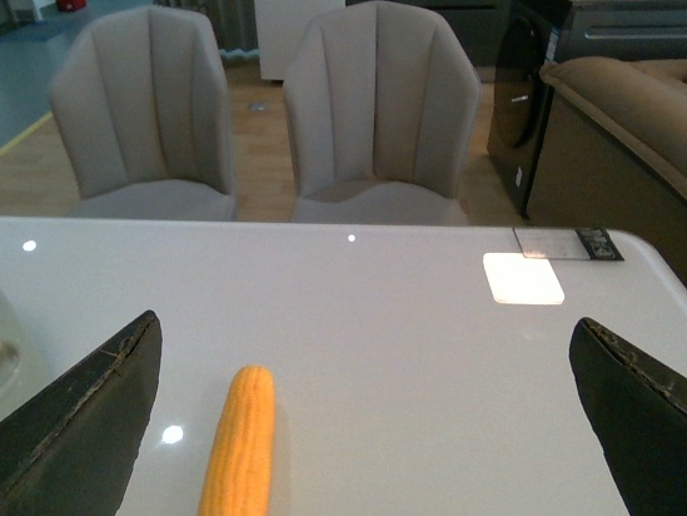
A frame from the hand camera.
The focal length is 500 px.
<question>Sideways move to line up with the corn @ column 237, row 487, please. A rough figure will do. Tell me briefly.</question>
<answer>About 7 centimeters to the left.</answer>
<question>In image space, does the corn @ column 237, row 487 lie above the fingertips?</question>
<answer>No.</answer>
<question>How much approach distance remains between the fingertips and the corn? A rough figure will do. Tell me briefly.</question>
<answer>14 centimeters along the approach axis.</answer>
